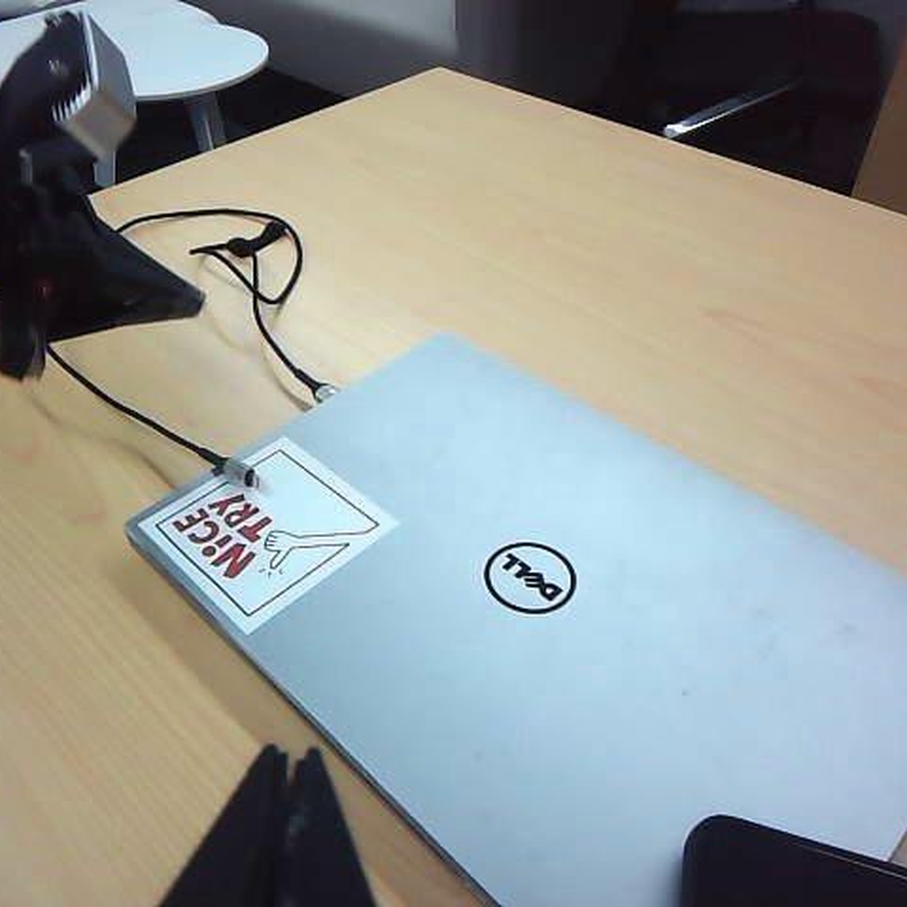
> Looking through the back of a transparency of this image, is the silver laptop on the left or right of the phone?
right
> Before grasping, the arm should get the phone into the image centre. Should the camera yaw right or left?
right
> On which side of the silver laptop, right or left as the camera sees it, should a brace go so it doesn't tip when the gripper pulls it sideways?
left
